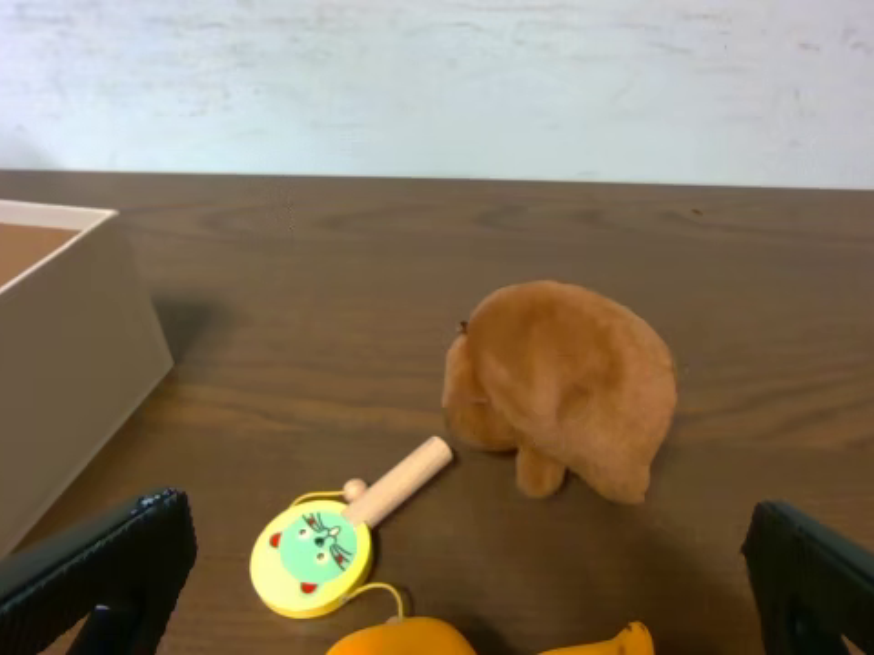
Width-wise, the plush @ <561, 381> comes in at 4.1 inches.
